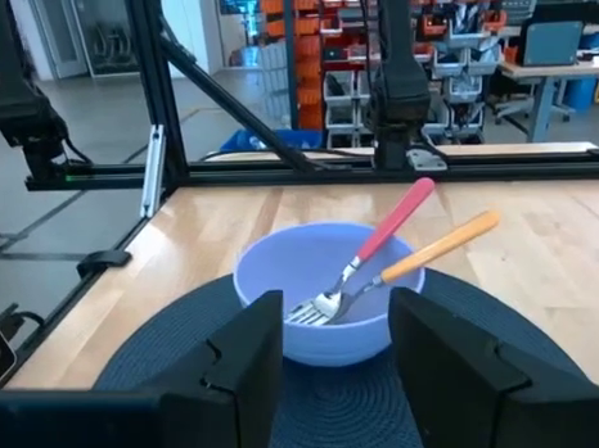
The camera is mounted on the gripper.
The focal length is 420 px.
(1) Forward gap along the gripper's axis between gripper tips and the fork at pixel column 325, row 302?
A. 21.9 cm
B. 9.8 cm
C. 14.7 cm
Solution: A.
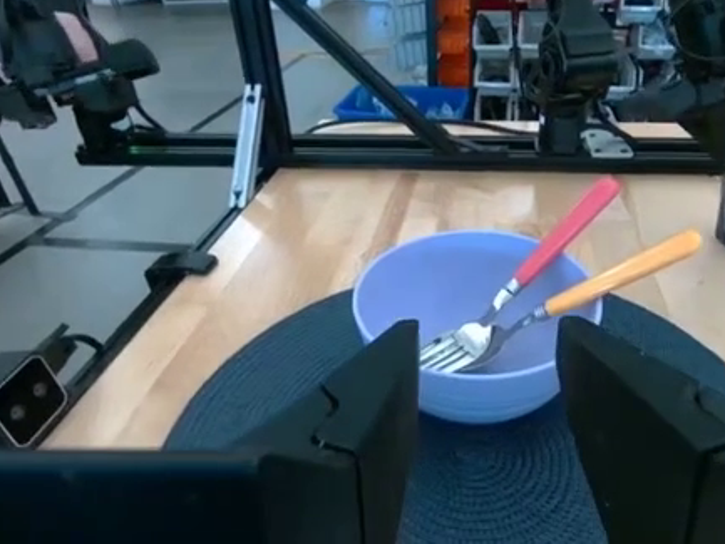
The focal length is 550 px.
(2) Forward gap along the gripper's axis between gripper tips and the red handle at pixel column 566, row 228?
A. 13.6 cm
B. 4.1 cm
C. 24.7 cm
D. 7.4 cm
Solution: C.
